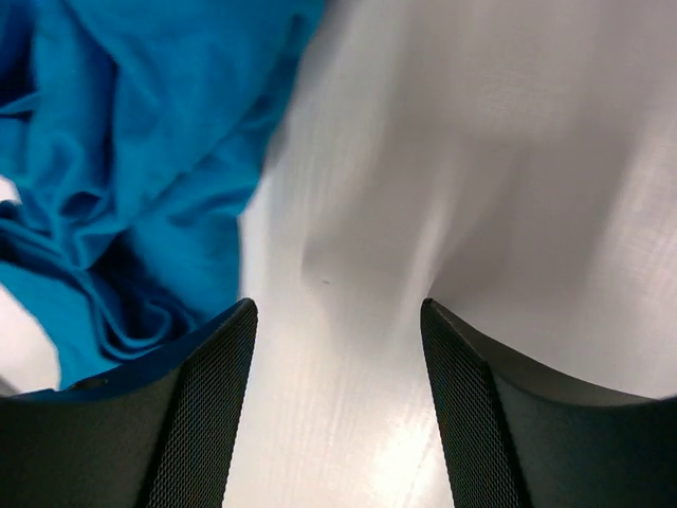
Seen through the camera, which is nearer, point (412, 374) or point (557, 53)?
point (557, 53)

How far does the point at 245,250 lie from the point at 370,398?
0.303ft

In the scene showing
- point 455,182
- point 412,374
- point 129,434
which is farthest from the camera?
point 412,374

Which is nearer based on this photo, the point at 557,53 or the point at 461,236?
the point at 557,53

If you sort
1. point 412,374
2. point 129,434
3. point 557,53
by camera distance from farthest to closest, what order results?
point 412,374 > point 557,53 > point 129,434

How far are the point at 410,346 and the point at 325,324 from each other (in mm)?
41

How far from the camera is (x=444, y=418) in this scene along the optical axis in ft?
0.390

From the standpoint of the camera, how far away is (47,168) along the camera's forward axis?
0.169 metres

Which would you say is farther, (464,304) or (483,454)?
(464,304)

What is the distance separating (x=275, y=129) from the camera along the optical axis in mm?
171

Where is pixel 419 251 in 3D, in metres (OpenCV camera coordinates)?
(0.030, -0.002, 0.160)

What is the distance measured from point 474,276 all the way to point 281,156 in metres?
0.092

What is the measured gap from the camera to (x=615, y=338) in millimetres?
138

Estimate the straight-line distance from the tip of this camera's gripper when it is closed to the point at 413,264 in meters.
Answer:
0.035

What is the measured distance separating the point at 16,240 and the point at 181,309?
0.340 feet

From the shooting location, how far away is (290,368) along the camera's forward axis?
21.3 centimetres

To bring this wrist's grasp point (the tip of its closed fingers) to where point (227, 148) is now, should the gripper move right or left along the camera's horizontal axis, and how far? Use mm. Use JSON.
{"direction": "left", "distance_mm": 39}

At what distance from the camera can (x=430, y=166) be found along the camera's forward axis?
148mm

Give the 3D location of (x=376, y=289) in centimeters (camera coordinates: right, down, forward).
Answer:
(1.5, 1.4, 17.4)

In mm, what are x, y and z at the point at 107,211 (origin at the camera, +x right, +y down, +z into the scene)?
(-97, -18, 171)

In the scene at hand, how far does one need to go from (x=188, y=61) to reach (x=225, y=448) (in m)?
0.113

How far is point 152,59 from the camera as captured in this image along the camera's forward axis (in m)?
0.130

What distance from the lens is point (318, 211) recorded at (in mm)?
175

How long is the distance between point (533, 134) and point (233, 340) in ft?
0.367

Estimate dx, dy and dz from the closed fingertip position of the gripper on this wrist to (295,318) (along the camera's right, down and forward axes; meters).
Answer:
(-0.021, 0.013, 0.051)

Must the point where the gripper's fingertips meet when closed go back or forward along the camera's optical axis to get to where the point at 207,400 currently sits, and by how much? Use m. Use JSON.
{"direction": "back", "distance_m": 0.052}

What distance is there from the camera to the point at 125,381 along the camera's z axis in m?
0.076
